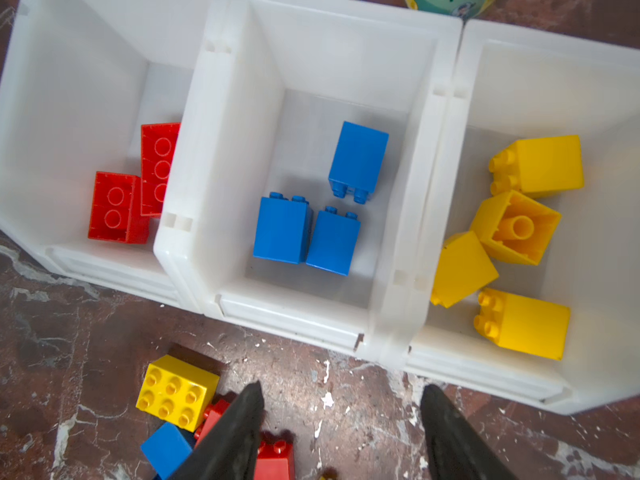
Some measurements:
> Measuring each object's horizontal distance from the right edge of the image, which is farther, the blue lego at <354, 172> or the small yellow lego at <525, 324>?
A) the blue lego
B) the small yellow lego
A
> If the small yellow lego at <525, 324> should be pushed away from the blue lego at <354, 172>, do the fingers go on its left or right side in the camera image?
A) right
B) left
B
